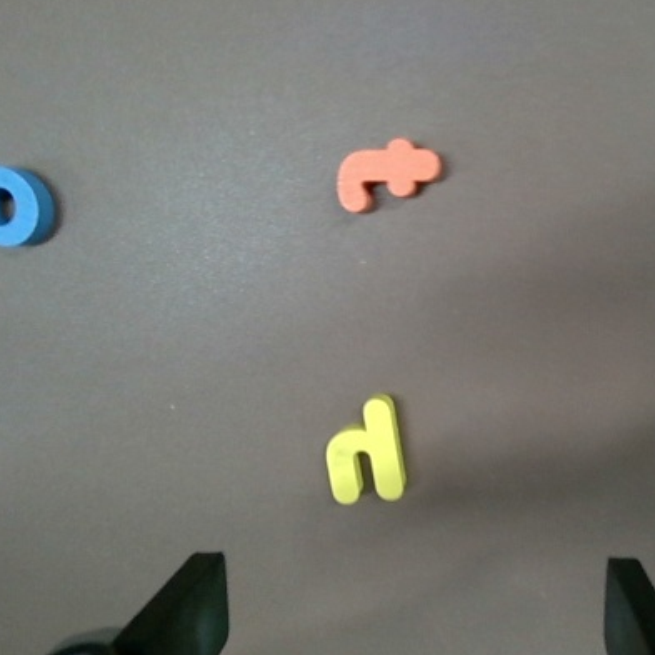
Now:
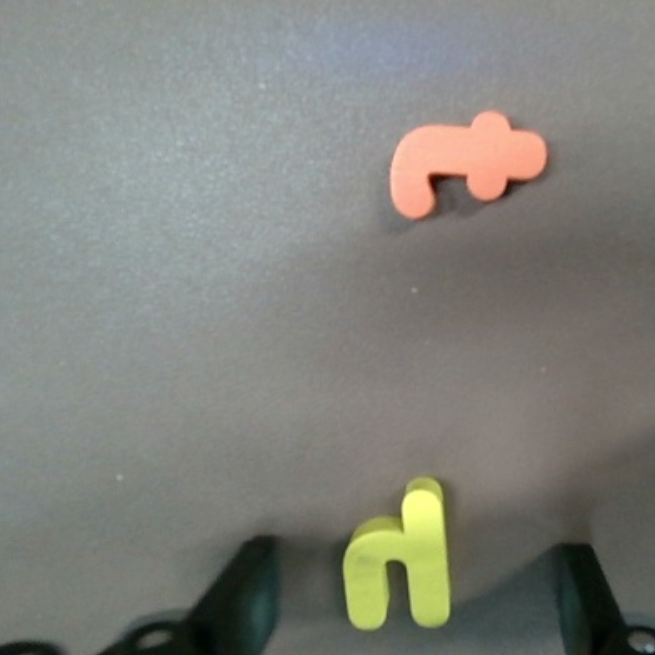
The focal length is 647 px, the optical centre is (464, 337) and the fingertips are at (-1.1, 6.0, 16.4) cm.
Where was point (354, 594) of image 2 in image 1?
[335, 477]
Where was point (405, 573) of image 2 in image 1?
[369, 460]
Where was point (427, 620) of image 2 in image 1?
[387, 495]
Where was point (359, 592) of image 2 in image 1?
[339, 476]
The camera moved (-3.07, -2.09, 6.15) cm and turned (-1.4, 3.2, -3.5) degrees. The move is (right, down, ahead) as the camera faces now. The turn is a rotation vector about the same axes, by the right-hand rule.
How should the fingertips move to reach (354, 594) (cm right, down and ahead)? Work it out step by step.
Match in image 1: (335, 477)
Lens distortion: small
Without the rotation = (335, 477) rotated by (1.4, -3.2, 3.5) degrees = (290, 453)
Disparity in y = 453 − 594 = -141 px
Pixels from centre = 453 − 337 = 116 px
Depth = (focal length × move down − pixels from centre × move ahead) / disparity = (647 × (-2.09) − 116 × 6.15) / (-141) = (-1352.23 − 713.4) / (-141) = -2065.63 / (-141) = 14.6 cm
Right of the camera = (x − centre x) × depth / focal length = (354 − 464) × 14.6 / 647 = -2.5 cm
Down from the camera = (y − centre y) × depth / focal length = (594 − 337) × 14.6 / 647 = 5.8 cm
From the fingertips = (right, down, depth) − fingertips = (-2.5, 5.8, 14.6) − (-1.1, 6.0, 16.4) = (-1.4, -0.2, -1.8) cm
Would the fingertips close on that exact spot? yes
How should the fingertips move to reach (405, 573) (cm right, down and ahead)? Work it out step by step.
Match in image 1: (369, 460)
Lens distortion: small
Without the rotation = (369, 460) rotated by (1.4, -3.2, 3.5) degrees = (325, 438)
Disparity in y = 438 − 573 = -135 px
Pixels from centre = 438 − 337 = 101 px
Depth = (focal length × move down − pixels from centre × move ahead) / disparity = (647 × (-2.09) − 101 × 6.15) / (-135) = (-1352.23 − 621.15) / (-135) = -1973.38 / (-135) = 14.6 cm
Right of the camera = (x − centre x) × depth / focal length = (405 − 464) × 14.6 / 647 = -1.3 cm
Down from the camera = (y − centre y) × depth / focal length = (573 − 337) × 14.6 / 647 = 5.3 cm
From the fingertips = (right, down, depth) − fingertips = (-1.3, 5.3, 14.6) − (-1.1, 6.0, 16.4) = (-0.2, -0.7, -1.8) cm
Would the fingertips close on that exact spot? yes
